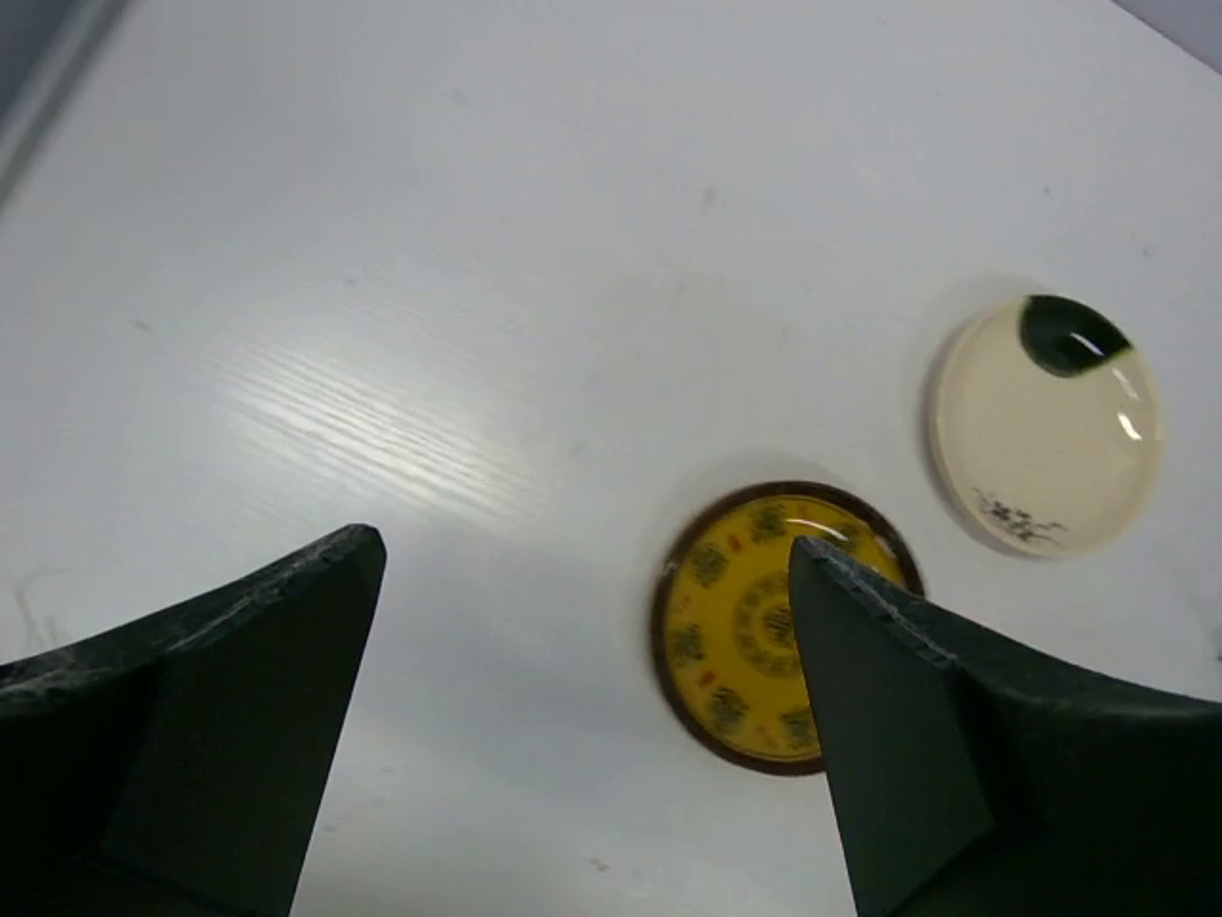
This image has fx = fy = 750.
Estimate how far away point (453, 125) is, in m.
0.39
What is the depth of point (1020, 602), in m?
0.44
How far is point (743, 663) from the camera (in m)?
0.40
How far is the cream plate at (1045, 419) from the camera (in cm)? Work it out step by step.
Real span ≈ 15.1 cm
Opposite edges: (1001, 308), (1092, 547)
Span in the image = √((1092 − 1001)² + (547 − 308)²) = 256 px
Distance from the camera = focal length × real span / span in the image = 750 × 15.1 / 256 = 44.2 cm
